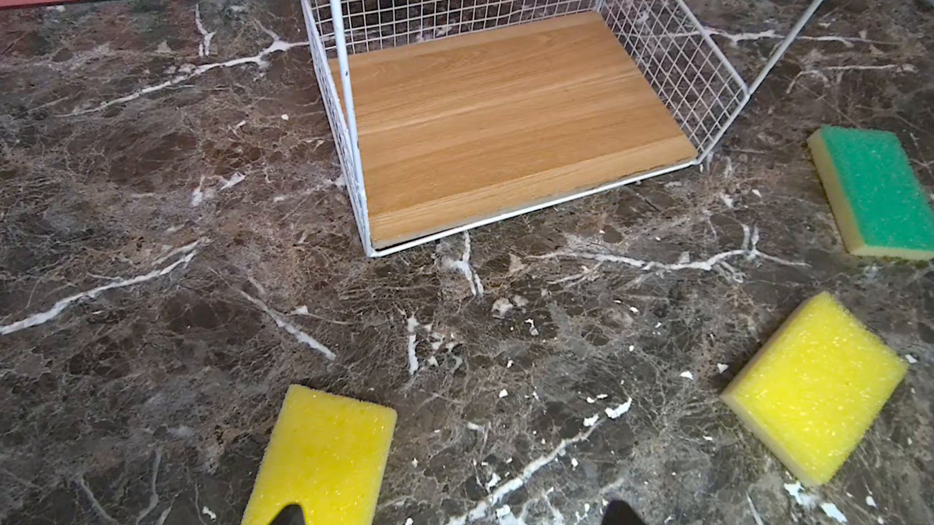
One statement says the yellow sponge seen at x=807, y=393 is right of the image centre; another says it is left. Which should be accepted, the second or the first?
the first
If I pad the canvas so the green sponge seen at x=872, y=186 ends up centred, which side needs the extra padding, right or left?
right
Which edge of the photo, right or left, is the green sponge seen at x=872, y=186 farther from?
left
